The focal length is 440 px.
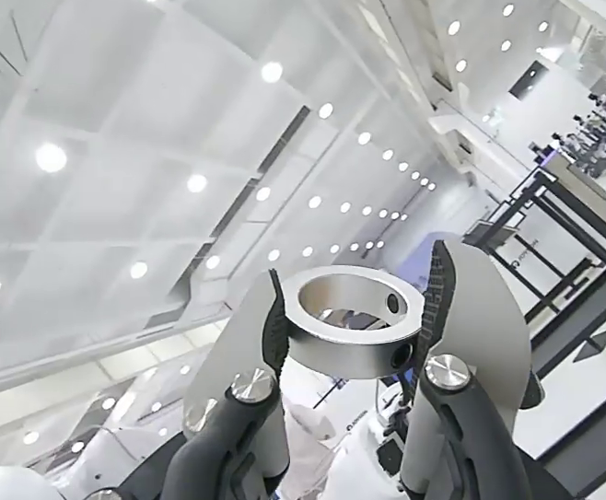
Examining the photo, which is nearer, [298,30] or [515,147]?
[298,30]

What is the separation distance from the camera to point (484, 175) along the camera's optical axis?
5581 mm

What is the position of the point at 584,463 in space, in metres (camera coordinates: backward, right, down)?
(-1.091, 0.758, 0.593)

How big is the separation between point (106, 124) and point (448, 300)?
155.33 inches

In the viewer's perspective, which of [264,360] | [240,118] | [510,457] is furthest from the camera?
[240,118]

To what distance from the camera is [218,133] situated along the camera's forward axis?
4.475 metres

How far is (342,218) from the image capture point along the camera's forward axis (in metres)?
6.572

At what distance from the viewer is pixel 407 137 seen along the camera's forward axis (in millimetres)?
6249

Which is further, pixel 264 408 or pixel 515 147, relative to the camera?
pixel 515 147

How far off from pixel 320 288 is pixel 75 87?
3.719 m

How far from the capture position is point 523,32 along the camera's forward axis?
5182 mm

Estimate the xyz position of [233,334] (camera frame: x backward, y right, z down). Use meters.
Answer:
(-0.107, -0.017, 0.021)

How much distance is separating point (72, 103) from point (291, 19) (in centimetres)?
201.8

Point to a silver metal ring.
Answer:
[346,351]

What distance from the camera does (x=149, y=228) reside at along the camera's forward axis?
4.609 meters

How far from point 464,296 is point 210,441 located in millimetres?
62

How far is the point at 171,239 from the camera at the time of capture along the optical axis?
4.938 m

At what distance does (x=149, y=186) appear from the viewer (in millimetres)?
4307
